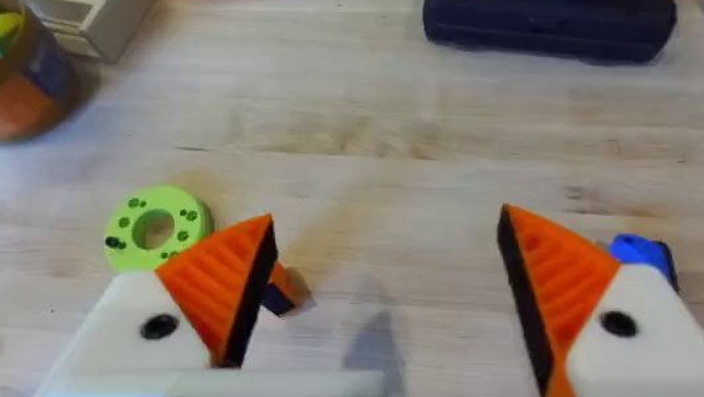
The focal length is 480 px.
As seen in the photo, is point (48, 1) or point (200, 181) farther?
point (48, 1)

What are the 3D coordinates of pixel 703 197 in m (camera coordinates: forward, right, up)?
(0.406, 0.306, 0.001)

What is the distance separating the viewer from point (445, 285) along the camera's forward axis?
1.320 feet

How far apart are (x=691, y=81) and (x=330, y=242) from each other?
38.3 centimetres

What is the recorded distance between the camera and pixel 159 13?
0.571 meters

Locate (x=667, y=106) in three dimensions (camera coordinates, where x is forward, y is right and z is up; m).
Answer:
(0.446, 0.301, 0.088)

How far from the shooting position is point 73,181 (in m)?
0.487

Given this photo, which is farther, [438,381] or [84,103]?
[84,103]

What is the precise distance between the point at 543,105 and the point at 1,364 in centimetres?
53.1

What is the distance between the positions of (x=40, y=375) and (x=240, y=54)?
35.1 centimetres

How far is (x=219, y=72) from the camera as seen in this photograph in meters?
0.523

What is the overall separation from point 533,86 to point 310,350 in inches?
12.85

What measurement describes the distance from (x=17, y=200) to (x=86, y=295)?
134 millimetres

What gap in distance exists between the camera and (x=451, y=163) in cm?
44.8

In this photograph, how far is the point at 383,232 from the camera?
1.404 ft

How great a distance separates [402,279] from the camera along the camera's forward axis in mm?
409

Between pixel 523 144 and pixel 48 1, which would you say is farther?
pixel 48 1

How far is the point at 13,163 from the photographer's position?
50.4 centimetres

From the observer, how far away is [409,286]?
405 mm

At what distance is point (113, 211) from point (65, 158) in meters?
0.087

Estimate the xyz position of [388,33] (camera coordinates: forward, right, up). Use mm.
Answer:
(519, 40, 178)

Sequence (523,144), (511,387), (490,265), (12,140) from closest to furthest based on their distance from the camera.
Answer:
(511,387) → (490,265) → (523,144) → (12,140)

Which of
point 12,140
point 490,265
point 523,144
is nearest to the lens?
point 490,265
